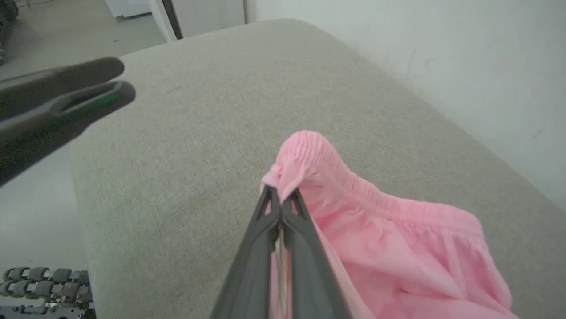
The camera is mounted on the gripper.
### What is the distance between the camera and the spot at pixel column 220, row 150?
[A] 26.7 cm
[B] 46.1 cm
A

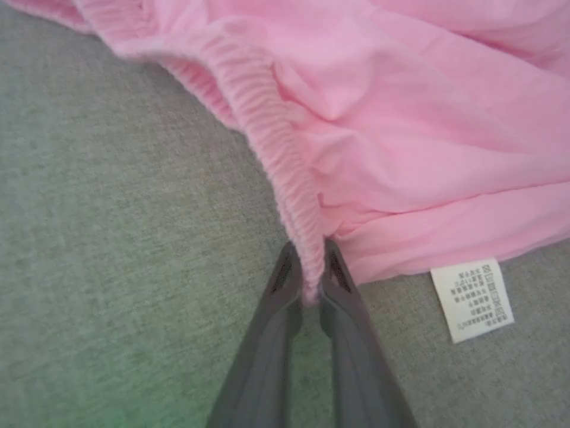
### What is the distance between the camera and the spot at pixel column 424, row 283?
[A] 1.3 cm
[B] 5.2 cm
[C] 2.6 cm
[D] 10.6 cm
D

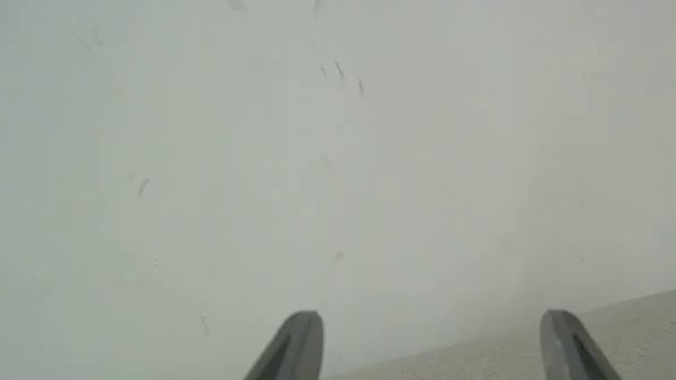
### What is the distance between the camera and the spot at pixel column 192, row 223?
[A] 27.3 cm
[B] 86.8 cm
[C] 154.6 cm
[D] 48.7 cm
D

